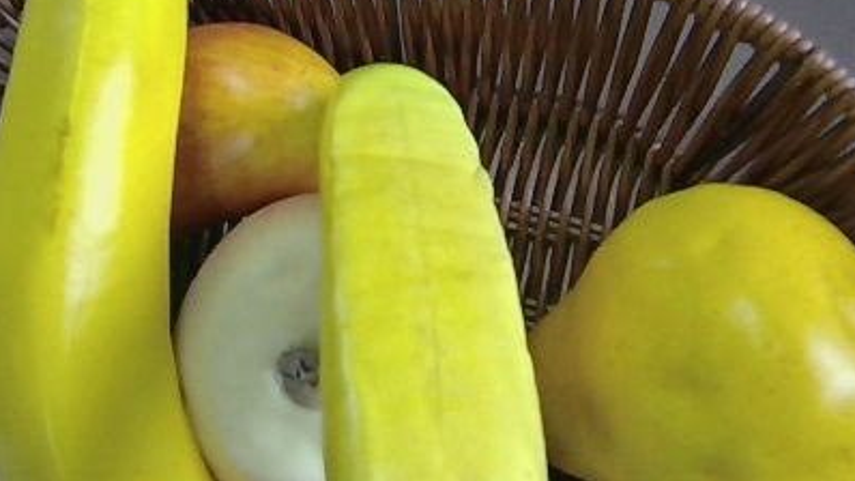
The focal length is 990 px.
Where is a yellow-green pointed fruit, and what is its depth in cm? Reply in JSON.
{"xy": [428, 383], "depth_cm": 12.5}
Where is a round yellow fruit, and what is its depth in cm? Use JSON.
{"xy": [733, 374], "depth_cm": 19.1}
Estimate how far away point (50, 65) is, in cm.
22.0
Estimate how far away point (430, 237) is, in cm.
14.0
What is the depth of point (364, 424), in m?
0.123
